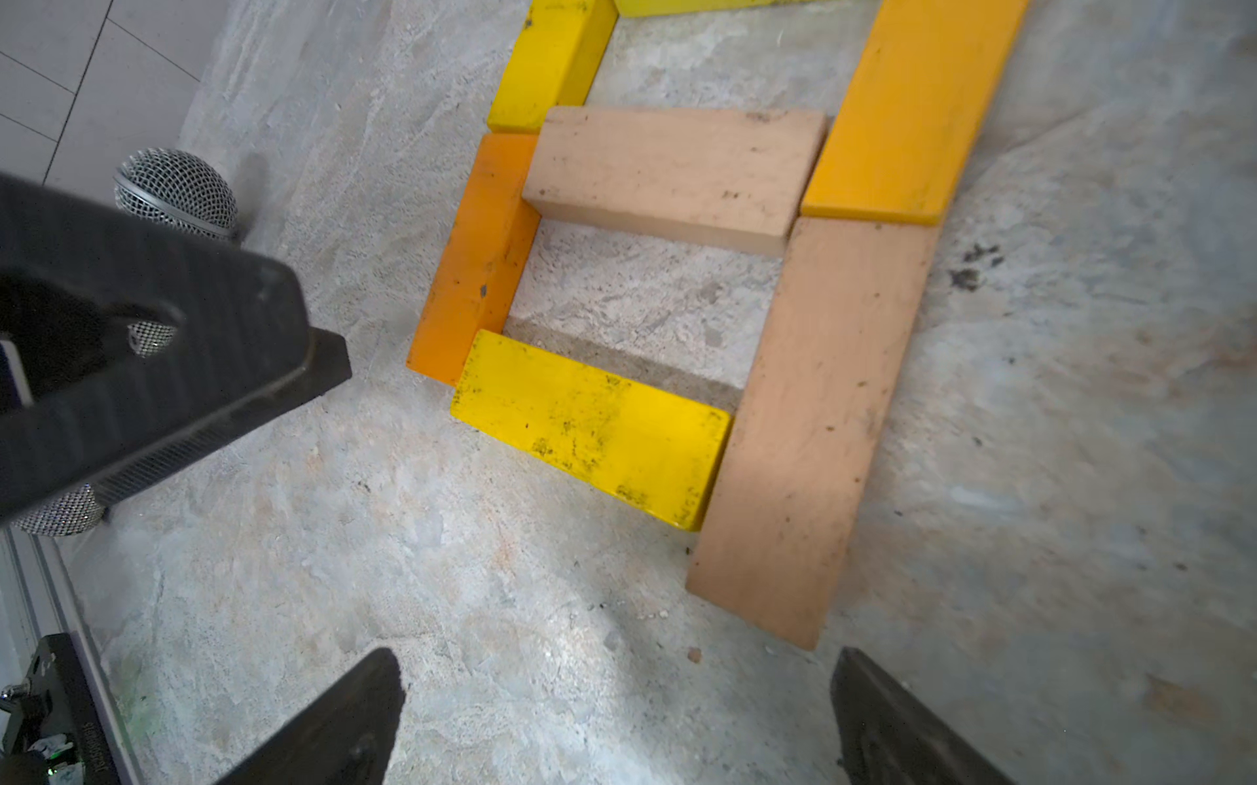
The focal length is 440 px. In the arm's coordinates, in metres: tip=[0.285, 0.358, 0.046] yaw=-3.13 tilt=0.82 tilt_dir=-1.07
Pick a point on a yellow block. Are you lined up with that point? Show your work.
Yellow block: at (635, 439)
Going straight down, the gripper lands at: (667, 635)
Error right in the picture ≈ -0.002 m
Error up in the picture ≈ 0.050 m
Picture right, in the arm's axes = (cos(yaw), sin(yaw)) = (cos(-3.13), sin(-3.13)) = (-1.000, -0.012)
Picture up, in the arm's axes = (-sin(yaw), cos(yaw)) = (0.012, -1.000)
Move = error right × picture right + error up × picture up = -0.002 × (-1.000, -0.012) + 0.050 × (0.012, -1.000) = (0.003, -0.050) m
Target = tip + move = (0.285, 0.358) + (0.003, -0.050) = (0.288, 0.308) m
Length of the move = √(0.003² + (-0.050)²) = 0.050 m
Lined up (within 0.02 m)? 0.050 ≥ 0.02, so no
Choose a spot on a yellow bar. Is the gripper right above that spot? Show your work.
Yellow bar: at (565, 34)
Going straight down, the gripper lands at: (667, 635)
Error right in the picture ≈ -0.024 m
Error up in the picture ≈ 0.188 m
Picture right, in the arm's axes = (cos(yaw), sin(yaw)) = (cos(-3.13), sin(-3.13)) = (-1.000, -0.012)
Picture up, in the arm's axes = (-sin(yaw), cos(yaw)) = (0.012, -1.000)
Move = error right × picture right + error up × picture up = -0.024 × (-1.000, -0.012) + 0.188 × (0.012, -1.000) = (0.026, -0.188) m
Target = tip + move = (0.285, 0.358) + (0.026, -0.188) = (0.311, 0.170) m
Length of the move = √(0.026² + (-0.188)²) = 0.190 m
Lined up (within 0.02 m)? 0.190 ≥ 0.02, so no
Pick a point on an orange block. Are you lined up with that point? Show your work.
Orange block: at (495, 222)
Going straight down, the gripper lands at: (667, 635)
Error right in the picture ≈ -0.056 m
Error up in the picture ≈ 0.130 m
Picture right, in the arm's axes = (cos(yaw), sin(yaw)) = (cos(-3.13), sin(-3.13)) = (-1.000, -0.012)
Picture up, in the arm's axes = (-sin(yaw), cos(yaw)) = (0.012, -1.000)
Move = error right × picture right + error up × picture up = -0.056 × (-1.000, -0.012) + 0.130 × (0.012, -1.000) = (0.058, -0.129) m
Target = tip + move = (0.285, 0.358) + (0.058, -0.129) = (0.343, 0.229) m
Length of the move = √(0.058² + (-0.129)²) = 0.141 m
Lined up (within 0.02 m)? 0.141 ≥ 0.02, so no
